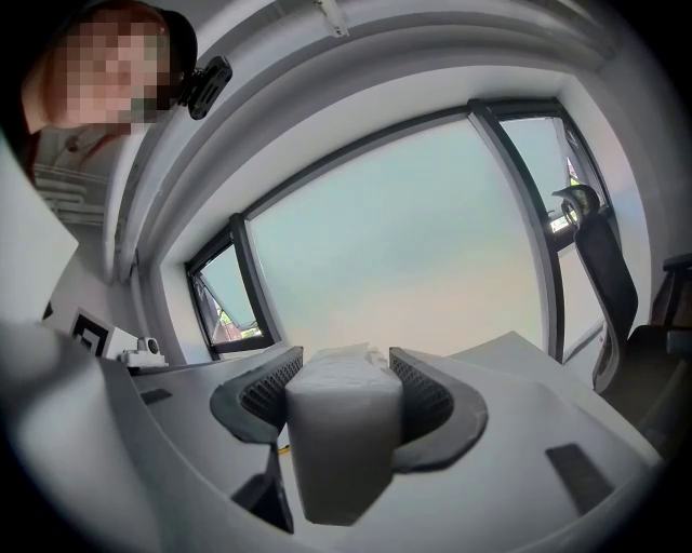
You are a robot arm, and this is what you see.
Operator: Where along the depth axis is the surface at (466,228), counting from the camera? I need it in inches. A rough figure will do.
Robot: 27 inches.
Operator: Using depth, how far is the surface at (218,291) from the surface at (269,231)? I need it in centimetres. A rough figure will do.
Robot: 93 centimetres.
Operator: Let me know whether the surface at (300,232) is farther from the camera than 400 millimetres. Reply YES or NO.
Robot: YES.
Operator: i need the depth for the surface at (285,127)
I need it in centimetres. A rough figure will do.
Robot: 53 centimetres.
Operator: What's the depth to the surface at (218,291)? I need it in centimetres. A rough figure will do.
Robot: 136 centimetres.
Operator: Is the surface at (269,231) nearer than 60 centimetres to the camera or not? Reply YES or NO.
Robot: NO.
